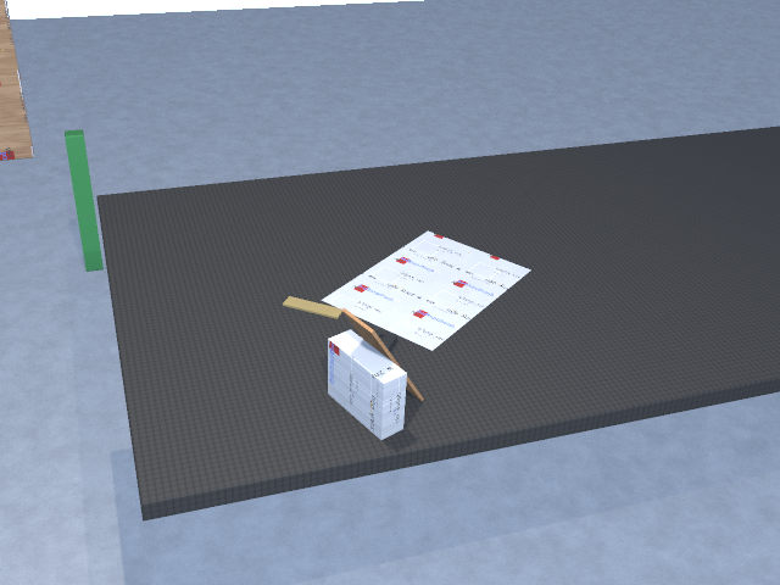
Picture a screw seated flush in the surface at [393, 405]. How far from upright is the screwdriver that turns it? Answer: 90 deg
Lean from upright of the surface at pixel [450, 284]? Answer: 90 deg
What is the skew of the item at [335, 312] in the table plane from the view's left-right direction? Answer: 20 deg
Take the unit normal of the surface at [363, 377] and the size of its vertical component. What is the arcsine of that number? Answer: 1 deg
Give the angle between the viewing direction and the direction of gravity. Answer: 58 deg
